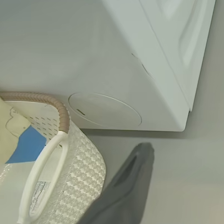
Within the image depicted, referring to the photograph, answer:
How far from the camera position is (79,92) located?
413mm

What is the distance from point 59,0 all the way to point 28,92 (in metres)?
0.210

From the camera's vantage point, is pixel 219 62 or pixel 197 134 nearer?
pixel 197 134

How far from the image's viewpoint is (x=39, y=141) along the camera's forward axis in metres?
0.531

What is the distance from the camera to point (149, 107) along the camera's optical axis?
391 mm

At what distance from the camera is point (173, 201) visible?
404 mm

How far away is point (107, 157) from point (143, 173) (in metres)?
0.419

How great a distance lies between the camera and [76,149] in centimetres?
40.0

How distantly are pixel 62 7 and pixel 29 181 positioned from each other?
0.182 meters

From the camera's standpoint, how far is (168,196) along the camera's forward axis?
0.413 m

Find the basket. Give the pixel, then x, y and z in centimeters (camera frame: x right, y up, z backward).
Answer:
(64, 192), at (-5.6, -10.2, -38.3)

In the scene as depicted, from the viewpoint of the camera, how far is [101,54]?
320 mm

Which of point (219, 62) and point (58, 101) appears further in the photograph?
point (219, 62)

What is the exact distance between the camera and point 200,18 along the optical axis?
0.479m

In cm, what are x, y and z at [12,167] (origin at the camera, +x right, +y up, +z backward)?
(-18.2, -10.6, -61.2)

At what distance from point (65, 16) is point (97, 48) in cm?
4.4

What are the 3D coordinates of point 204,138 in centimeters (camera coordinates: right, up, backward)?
(14.7, -4.5, -43.1)

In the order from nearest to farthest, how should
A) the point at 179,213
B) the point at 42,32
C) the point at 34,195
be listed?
the point at 42,32, the point at 34,195, the point at 179,213
